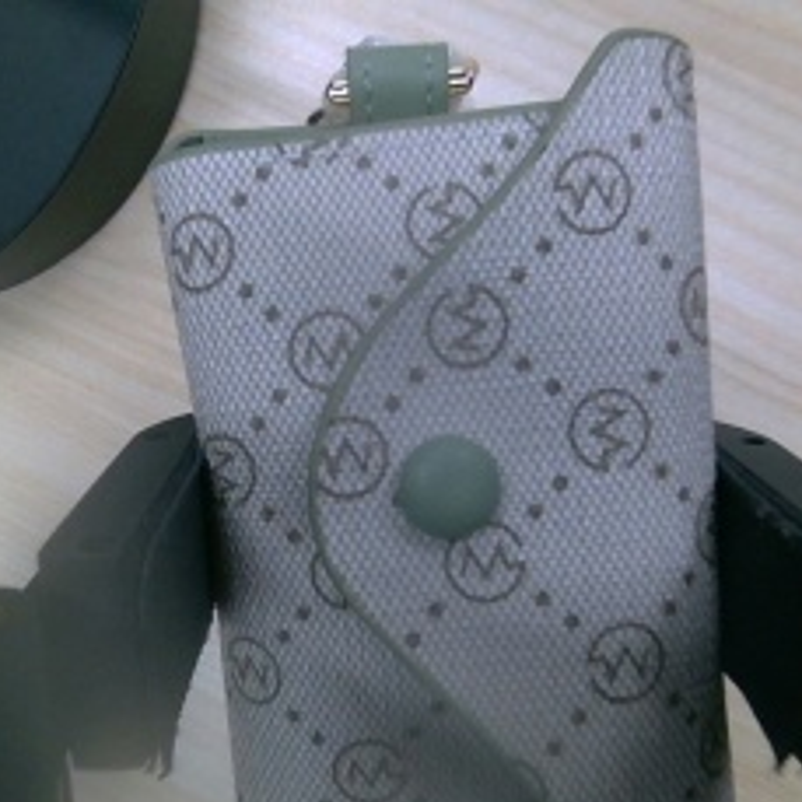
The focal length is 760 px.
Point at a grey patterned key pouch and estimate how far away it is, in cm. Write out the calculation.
Location: (436, 267)
Edge pixels: (209, 459), (709, 432)
Apparent span = sqrt((709 - 209)**2 + (459 - 432)**2) = 501 px
Physical span ~ 5.3 cm
Distance from the camera = focal length * physical span / apparent span = 760 * 5.3 / 501 = 8.0 cm
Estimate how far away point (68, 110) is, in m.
0.170
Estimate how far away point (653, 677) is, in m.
0.079
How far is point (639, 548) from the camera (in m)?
0.077
